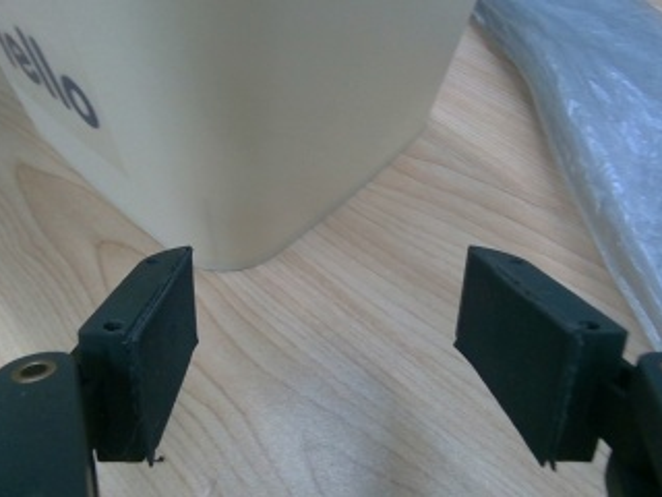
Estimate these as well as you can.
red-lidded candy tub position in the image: Not in this picture
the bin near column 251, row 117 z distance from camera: 11 centimetres
